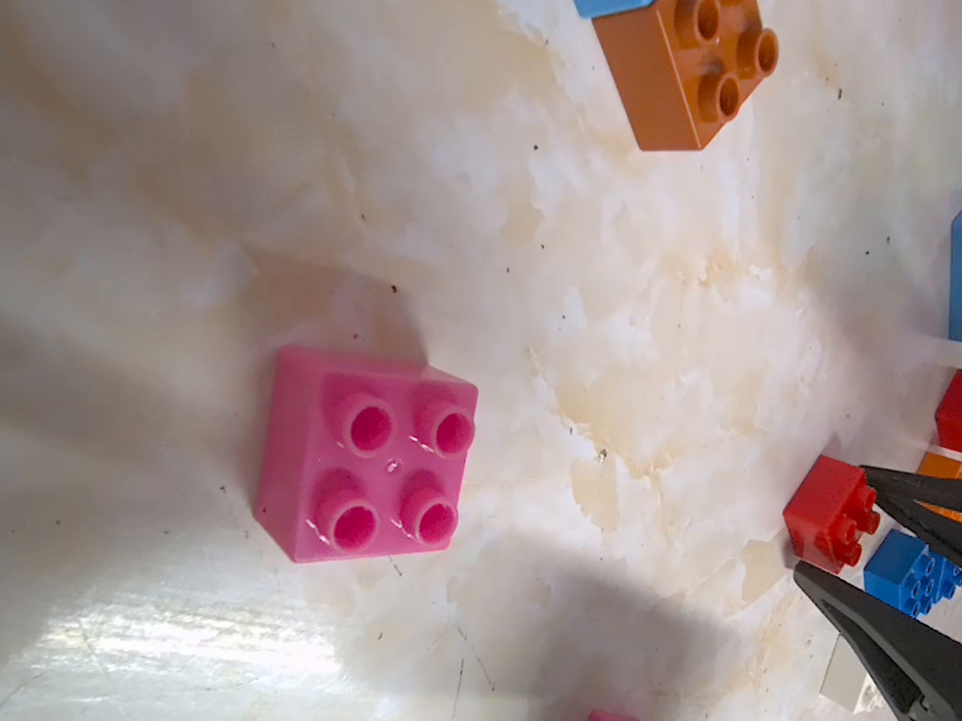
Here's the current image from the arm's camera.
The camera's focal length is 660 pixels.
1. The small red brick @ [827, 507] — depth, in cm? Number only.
26.3
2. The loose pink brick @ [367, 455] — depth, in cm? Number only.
10.7
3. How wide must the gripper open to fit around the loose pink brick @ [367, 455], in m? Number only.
0.036
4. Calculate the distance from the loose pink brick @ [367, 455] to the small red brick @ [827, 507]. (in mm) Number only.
210
